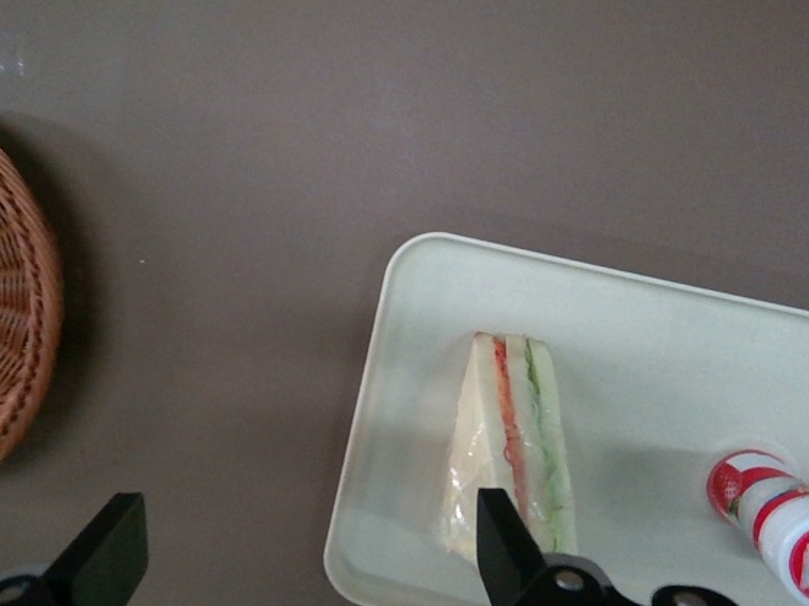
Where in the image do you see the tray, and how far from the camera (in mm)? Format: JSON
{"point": [664, 357], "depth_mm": 352}
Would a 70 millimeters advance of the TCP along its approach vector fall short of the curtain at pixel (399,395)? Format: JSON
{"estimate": null}
